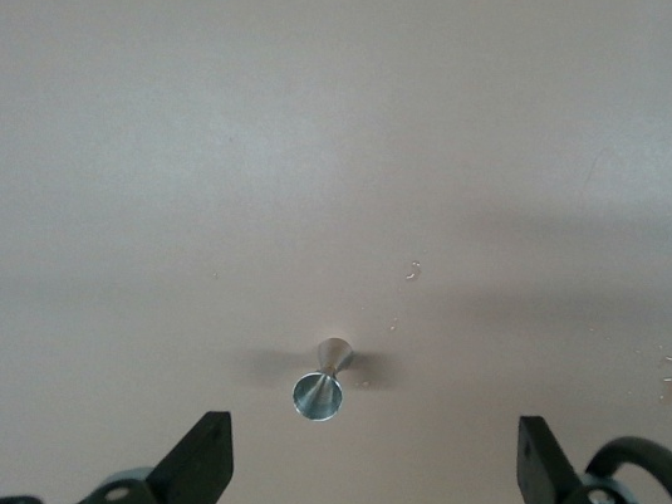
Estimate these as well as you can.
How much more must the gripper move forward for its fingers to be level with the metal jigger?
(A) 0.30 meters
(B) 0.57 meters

(A) 0.30 meters

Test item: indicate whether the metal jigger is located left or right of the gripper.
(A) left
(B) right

(A) left

